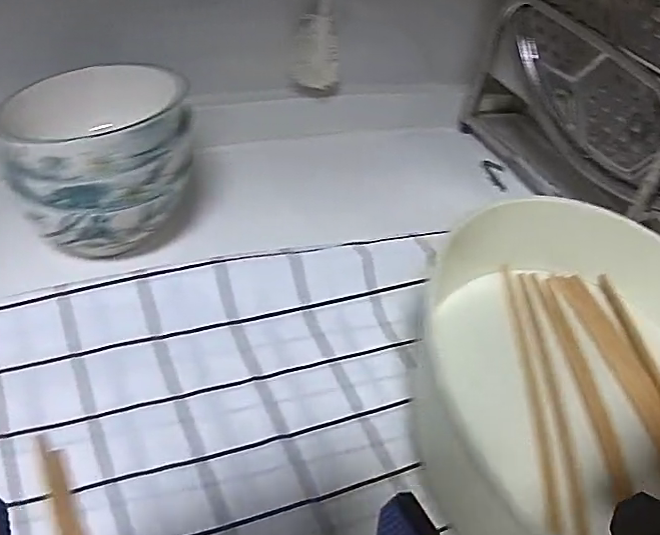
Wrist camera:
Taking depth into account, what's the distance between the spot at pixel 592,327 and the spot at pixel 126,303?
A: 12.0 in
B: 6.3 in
A
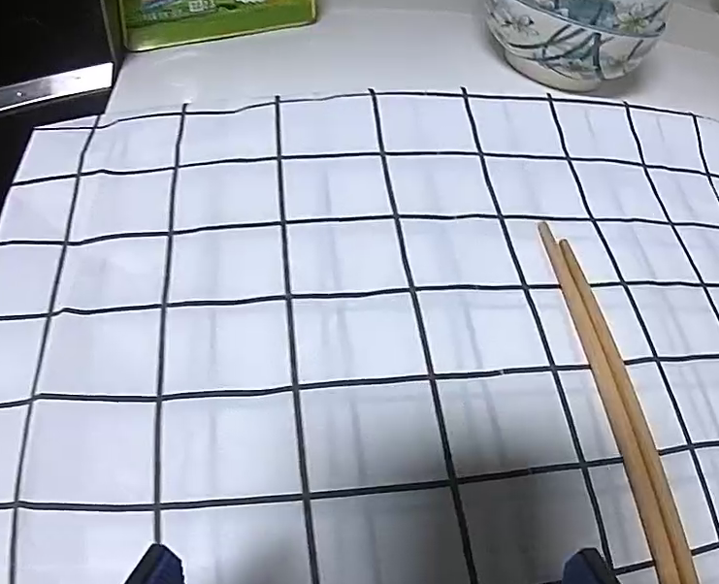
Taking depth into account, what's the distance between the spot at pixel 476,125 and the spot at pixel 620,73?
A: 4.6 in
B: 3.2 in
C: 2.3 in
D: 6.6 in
A
